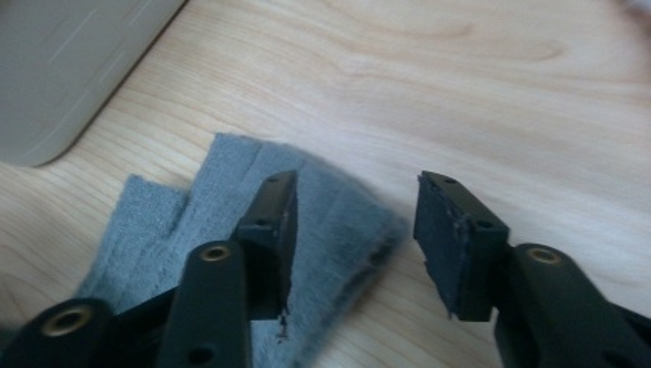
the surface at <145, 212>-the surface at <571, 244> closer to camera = the surface at <571, 244>
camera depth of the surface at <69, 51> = 177mm
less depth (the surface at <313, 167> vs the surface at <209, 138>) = the surface at <313, 167>
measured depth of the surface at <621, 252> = 120mm
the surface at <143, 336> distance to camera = 63mm
